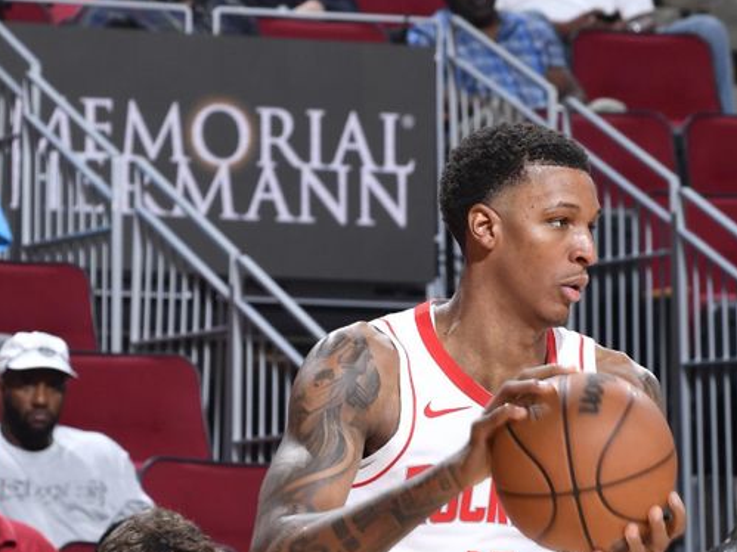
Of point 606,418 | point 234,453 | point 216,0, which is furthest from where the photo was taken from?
point 216,0

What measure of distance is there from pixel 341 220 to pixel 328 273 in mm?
264

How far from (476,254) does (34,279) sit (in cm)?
979

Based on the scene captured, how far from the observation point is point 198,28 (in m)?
21.9

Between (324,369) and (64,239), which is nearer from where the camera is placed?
(324,369)

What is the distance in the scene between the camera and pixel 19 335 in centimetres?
1657

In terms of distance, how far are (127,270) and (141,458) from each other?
78.2 inches

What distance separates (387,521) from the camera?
764cm

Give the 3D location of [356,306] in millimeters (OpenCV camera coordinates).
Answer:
(-51, 130, 20845)

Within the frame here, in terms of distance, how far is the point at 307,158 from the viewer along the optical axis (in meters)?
20.8

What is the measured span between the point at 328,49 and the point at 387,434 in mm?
12660

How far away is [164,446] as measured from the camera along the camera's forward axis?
1813 cm

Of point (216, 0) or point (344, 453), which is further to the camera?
point (216, 0)

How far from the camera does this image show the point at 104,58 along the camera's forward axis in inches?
808

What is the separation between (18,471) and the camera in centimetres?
1649

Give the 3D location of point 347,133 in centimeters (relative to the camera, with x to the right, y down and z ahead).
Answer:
(-9, -61, 2095)

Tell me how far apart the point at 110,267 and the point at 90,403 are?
5.72 ft

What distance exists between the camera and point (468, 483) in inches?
294

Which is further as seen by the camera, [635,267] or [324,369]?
[635,267]

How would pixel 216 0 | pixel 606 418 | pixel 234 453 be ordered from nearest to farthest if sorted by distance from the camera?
pixel 606 418, pixel 234 453, pixel 216 0

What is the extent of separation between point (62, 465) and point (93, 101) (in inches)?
162

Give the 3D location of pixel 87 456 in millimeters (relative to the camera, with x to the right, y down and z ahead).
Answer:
(-955, 615, 16586)

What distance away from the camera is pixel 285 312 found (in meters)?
20.8
